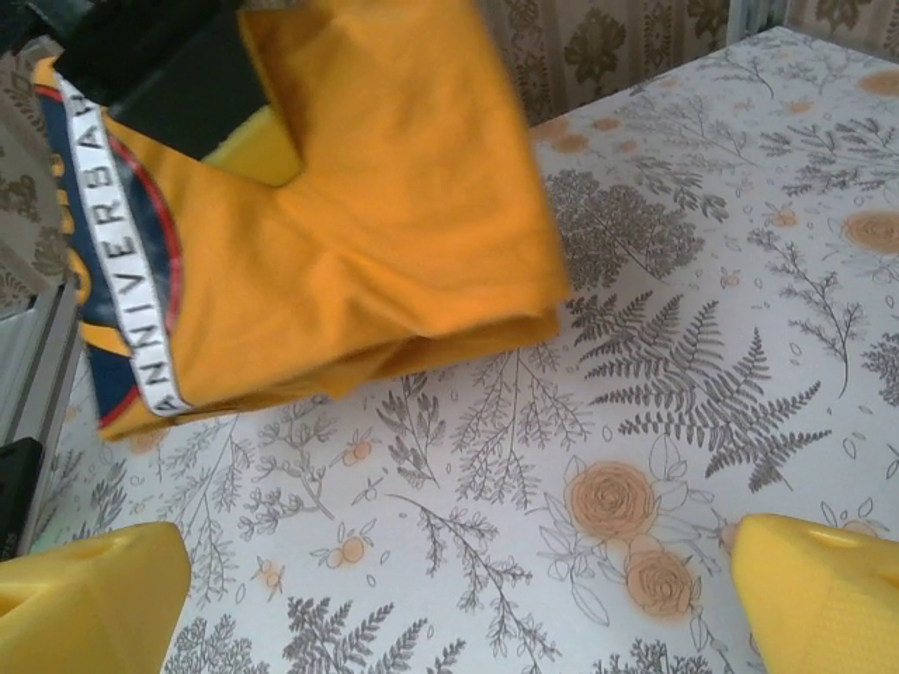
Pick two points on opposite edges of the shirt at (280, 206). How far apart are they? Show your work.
Physical span ≈ 19.8 cm
Edge pixels: (70, 247), (531, 158)
Span in pixels = √((531 − 70)² + (247 − 158)²) = 470 px
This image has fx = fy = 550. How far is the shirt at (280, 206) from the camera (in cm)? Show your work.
Depth = focal length × physical span / span in pixels = 550 × 19.8 / 470 = 23.2 cm
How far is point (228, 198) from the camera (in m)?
0.23
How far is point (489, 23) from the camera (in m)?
0.51
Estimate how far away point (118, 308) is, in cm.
23.2
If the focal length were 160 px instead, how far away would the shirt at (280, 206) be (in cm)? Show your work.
Depth = focal length × physical span / span in pixels = 160 × 19.8 / 470 = 6.7 cm
